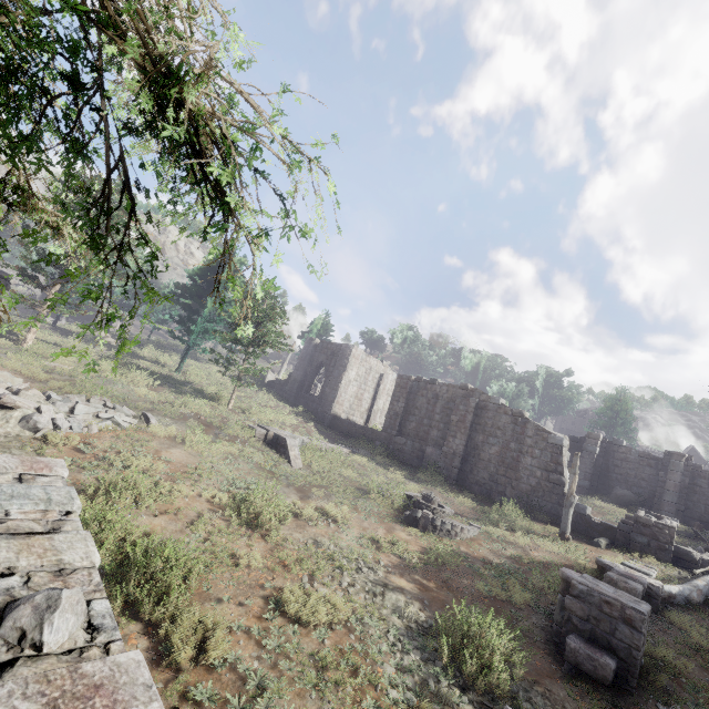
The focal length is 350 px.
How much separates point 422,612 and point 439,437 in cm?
1486

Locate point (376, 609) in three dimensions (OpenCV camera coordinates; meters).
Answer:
(0.46, 5.43, 7.54)

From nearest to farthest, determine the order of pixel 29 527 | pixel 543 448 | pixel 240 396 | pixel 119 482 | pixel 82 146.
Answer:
pixel 82 146 < pixel 29 527 < pixel 119 482 < pixel 543 448 < pixel 240 396

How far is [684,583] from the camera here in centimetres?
1229

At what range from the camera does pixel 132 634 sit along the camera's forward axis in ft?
17.7

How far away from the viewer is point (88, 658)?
2.13 metres

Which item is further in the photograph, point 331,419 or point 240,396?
point 331,419

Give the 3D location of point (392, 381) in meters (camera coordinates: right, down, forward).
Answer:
(3.71, 2.64, 34.44)

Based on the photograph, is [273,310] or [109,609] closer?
[109,609]

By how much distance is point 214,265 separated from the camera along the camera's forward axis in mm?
28578

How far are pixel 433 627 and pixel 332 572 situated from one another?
106 inches

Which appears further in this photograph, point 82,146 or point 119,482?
point 119,482

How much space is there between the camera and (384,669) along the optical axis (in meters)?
6.16

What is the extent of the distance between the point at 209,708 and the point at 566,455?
18471mm

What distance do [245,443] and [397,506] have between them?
23.2 feet

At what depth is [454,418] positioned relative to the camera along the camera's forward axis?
21.8 metres

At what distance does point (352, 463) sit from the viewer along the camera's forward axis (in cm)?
1880

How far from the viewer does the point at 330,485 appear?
14.6 metres

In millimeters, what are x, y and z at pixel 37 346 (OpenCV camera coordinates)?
(-16116, -422, 18000)

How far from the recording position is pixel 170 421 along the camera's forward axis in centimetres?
1449

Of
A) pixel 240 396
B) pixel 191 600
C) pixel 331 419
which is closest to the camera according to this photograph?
pixel 191 600

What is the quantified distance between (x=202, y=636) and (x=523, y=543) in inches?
471

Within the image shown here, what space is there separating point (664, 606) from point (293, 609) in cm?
1134
